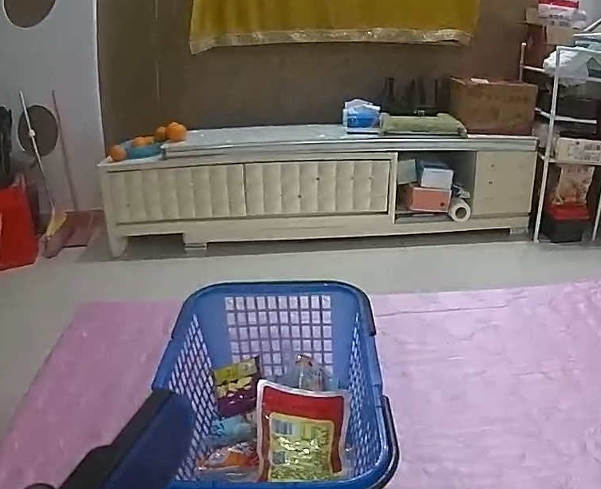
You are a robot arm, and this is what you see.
Where in the image do you see the pink quilted tablecloth, and how far from the camera (in m)? Not visible? Then just say 'not visible'.

(547, 391), 0.48 m

How far does the surface at (475, 25) lie from the point of view of this shot? Reply in plain English.

About 1.78 m.

How far are the surface at (124, 264) and the blue plastic basket at pixel (365, 343) from each other? Reply in plain English. Not visible? Then just say 'not visible'.

roughly 1.58 m

